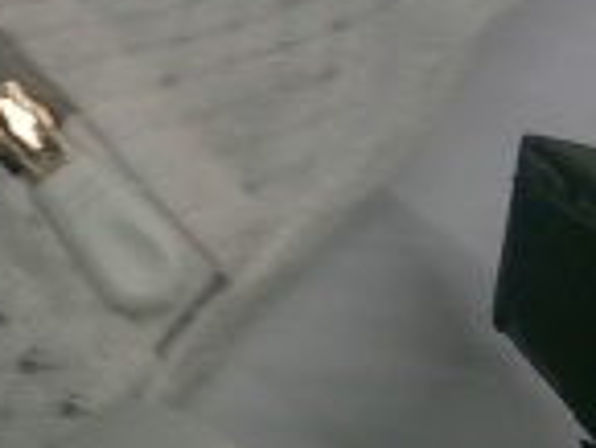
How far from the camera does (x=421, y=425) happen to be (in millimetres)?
128

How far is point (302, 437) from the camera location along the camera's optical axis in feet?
0.410

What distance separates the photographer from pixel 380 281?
121 millimetres

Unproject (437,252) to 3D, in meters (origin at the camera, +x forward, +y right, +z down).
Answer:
(0.129, 0.018, 0.004)

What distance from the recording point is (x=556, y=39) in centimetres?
13.4

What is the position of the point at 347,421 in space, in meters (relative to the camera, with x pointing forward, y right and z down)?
(0.126, 0.006, 0.026)

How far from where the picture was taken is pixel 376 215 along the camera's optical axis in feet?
0.378

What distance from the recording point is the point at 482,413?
5.10 inches

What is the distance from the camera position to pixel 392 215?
0.377 feet

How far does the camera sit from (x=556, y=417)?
0.132m

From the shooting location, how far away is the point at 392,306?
0.131 metres

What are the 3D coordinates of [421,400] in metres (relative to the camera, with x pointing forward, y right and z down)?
(0.128, 0.015, 0.023)
